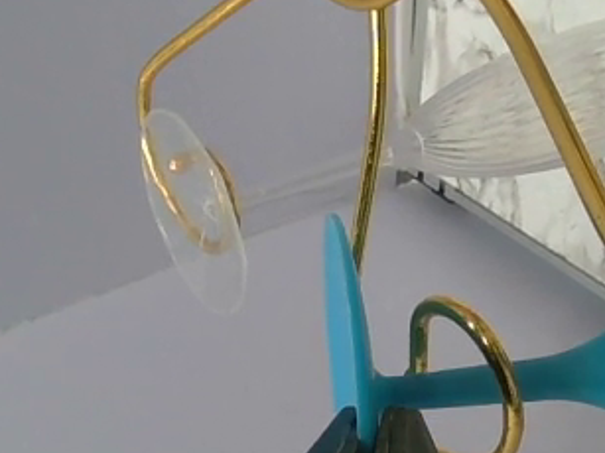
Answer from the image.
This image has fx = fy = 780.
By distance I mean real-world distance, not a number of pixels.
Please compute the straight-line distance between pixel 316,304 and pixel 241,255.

0.388 m

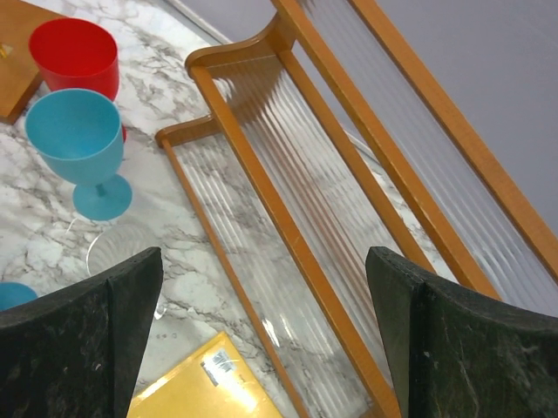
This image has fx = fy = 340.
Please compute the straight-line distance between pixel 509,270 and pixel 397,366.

0.214 m

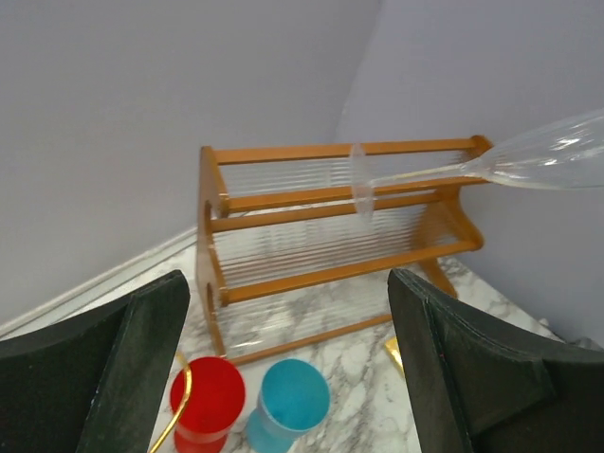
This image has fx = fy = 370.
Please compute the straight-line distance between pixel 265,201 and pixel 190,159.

0.267 m

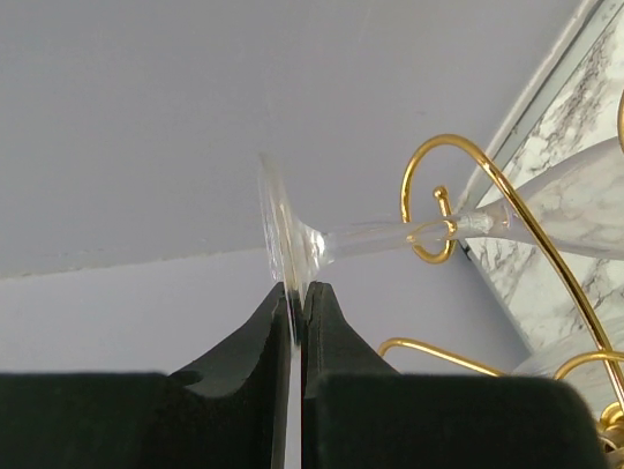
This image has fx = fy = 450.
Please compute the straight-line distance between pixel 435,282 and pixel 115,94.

0.475 m

